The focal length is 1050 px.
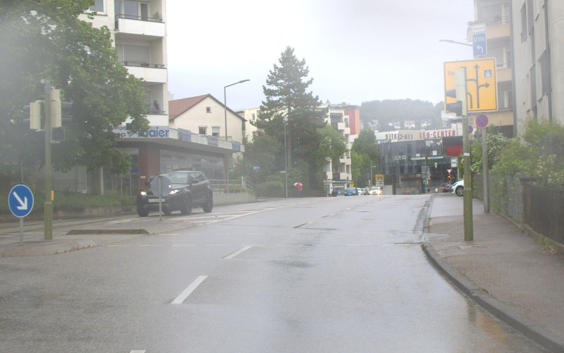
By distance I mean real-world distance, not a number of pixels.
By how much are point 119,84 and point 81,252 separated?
2707cm

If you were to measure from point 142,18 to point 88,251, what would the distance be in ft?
160

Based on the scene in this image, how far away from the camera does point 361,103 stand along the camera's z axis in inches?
1190

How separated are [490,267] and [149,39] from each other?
2023 inches

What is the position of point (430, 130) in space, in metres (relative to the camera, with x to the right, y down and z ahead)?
(4.24, -1.30, 30.06)

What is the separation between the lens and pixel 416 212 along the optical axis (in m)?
29.9

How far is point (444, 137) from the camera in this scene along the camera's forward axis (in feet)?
98.5

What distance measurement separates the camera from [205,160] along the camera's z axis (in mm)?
68010

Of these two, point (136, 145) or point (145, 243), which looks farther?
point (136, 145)

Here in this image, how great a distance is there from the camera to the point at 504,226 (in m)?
23.7

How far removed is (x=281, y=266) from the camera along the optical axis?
1624 cm

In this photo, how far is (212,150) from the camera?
70105mm

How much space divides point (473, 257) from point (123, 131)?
33.4 m

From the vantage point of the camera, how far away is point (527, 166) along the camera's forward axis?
76.2 feet

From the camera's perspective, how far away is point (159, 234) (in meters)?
25.0

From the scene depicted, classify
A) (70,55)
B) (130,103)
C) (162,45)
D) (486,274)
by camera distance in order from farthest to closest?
(162,45), (130,103), (70,55), (486,274)

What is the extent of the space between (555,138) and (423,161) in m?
6.86

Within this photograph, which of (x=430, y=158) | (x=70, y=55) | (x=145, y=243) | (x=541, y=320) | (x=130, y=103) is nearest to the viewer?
(x=541, y=320)

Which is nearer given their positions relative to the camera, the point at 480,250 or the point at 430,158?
the point at 480,250

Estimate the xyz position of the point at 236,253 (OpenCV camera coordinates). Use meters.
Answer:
(-0.81, 1.38, 18.90)

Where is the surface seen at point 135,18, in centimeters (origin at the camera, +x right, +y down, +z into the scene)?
(-854, -915, 6118)

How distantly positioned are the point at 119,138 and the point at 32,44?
6.01 meters
